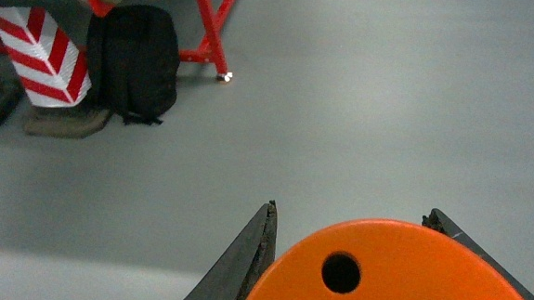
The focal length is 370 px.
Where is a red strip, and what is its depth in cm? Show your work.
Pixel: (60, 41)
Opposite edges: (53, 67), (63, 32)
Size in the image = √((63 − 53)² + (67 − 32)²) = 36 px
True size ≈ 14.1 cm
Depth = focal length × true size ÷ size in the image = 370 × 14.1 ÷ 36 = 144.9 cm
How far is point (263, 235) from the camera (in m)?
0.084
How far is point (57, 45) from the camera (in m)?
1.393
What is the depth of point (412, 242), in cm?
6.6
